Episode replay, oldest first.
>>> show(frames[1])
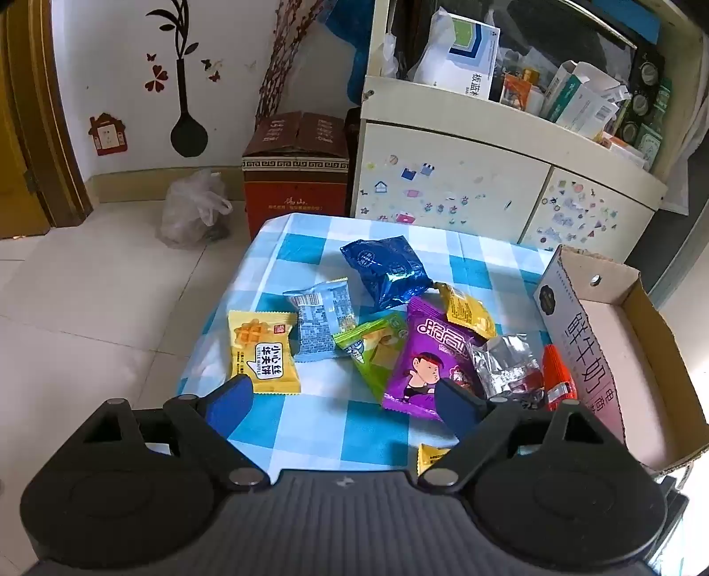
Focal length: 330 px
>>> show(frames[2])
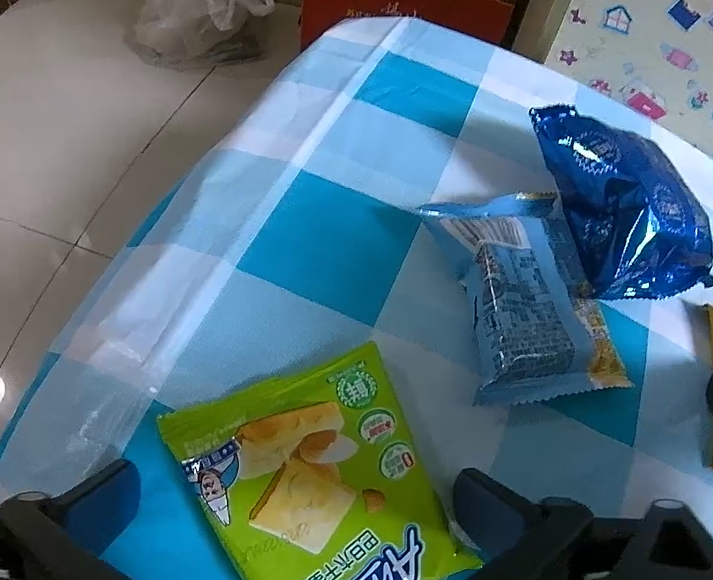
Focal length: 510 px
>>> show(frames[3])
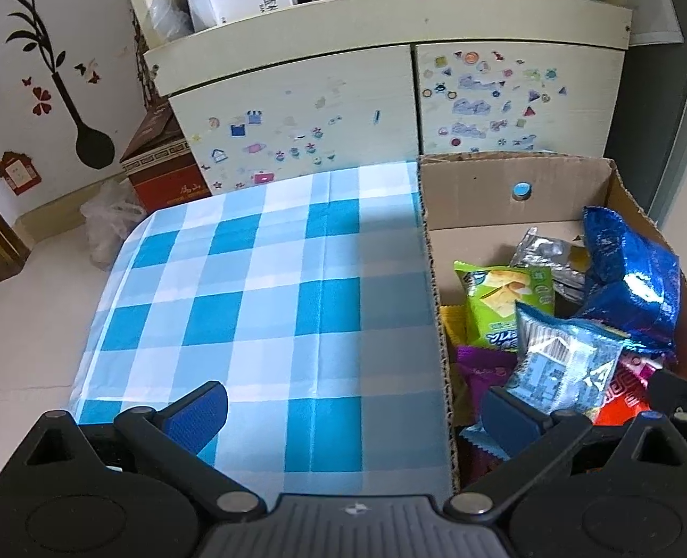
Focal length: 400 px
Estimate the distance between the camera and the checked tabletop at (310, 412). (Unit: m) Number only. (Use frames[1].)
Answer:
0.266
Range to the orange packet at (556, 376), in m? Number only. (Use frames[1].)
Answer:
0.228
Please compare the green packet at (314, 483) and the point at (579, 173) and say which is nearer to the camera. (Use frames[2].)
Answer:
green packet at (314, 483)
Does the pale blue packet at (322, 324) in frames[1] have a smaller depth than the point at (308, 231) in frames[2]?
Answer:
No
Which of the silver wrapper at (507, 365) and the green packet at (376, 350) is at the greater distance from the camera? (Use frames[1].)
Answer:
green packet
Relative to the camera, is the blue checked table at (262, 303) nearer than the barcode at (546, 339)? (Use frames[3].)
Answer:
No
